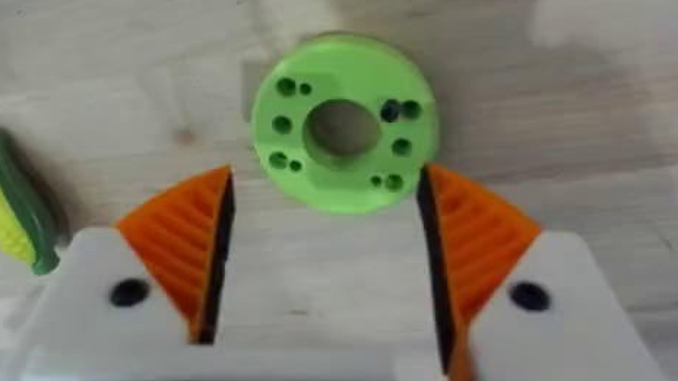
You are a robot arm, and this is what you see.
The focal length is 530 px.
[request] quick check: the spot at pixel column 301, row 110 or the spot at pixel column 108, row 181 closer to cam?
a) the spot at pixel column 301, row 110
b) the spot at pixel column 108, row 181
[reply] a) the spot at pixel column 301, row 110
[request] I'd like the distance from the camera to the spot at pixel column 69, row 208.
a) 141.1 centimetres
b) 67.3 centimetres
c) 32.1 centimetres
d) 15.3 centimetres
[reply] c) 32.1 centimetres
[request] What's the length of the vector from the spot at pixel column 301, row 110 to the spot at pixel column 29, row 31?
a) 50.8 centimetres
b) 27.8 centimetres
c) 15.2 centimetres
[reply] c) 15.2 centimetres
[request] The spot at pixel column 326, row 94: more than 11 centimetres from the lens or not?
a) No
b) Yes
[reply] b) Yes
[request] Compute the depth of the spot at pixel column 29, row 31 in camera coordinates.
a) 53.1 centimetres
b) 37.6 centimetres
c) 26.6 centimetres
d) 75.0 centimetres
[reply] c) 26.6 centimetres
[request] For the log: distance between the spot at pixel column 108, row 181 and the spot at pixel column 446, row 27?
a) 98.9 centimetres
b) 45.2 centimetres
c) 20.7 centimetres
d) 216.4 centimetres
[reply] c) 20.7 centimetres
[request] i need the depth for the spot at pixel column 396, row 186
a) 56.2 centimetres
b) 26.3 centimetres
[reply] b) 26.3 centimetres
